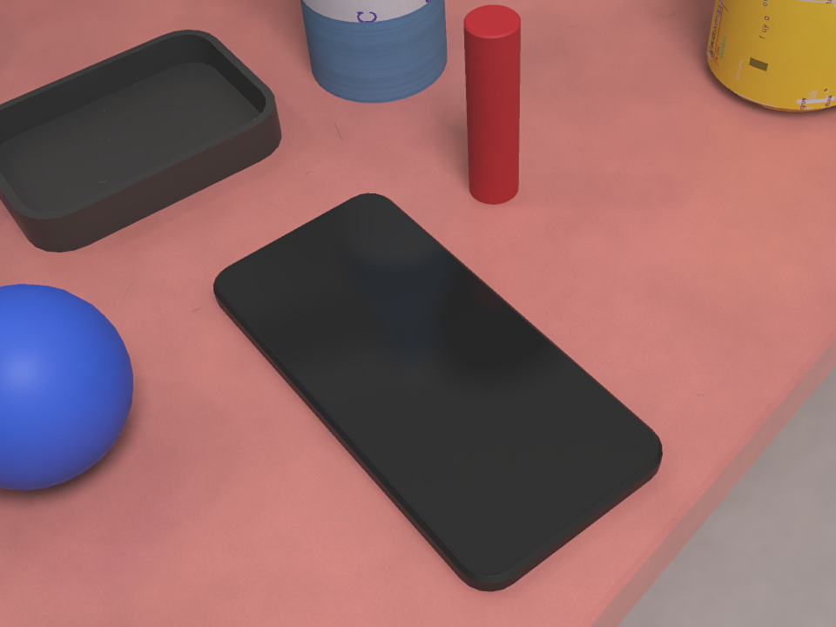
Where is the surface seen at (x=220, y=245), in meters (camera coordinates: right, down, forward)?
(-0.074, -0.026, 0.412)

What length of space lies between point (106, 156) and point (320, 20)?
103mm

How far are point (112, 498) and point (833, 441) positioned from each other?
1.029m

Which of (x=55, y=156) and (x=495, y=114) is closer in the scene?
(x=495, y=114)

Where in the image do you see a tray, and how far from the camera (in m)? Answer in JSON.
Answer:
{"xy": [131, 137], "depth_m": 0.452}

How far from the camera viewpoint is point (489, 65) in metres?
0.368

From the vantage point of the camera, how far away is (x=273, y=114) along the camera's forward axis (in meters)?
0.436

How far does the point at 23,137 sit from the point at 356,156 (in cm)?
14.1

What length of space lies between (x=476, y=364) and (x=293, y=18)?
0.227 m

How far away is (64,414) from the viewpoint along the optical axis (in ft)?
1.014

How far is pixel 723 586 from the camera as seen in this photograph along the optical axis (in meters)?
1.101

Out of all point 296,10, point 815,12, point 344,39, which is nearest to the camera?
point 815,12

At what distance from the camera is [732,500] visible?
3.822 feet

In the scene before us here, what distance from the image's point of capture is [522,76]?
468mm

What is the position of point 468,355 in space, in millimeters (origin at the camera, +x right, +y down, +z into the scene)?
(17, 14, 359)

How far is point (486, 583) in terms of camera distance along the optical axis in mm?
308

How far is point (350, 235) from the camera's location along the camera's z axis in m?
0.399

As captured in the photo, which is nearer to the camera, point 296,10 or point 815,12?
point 815,12
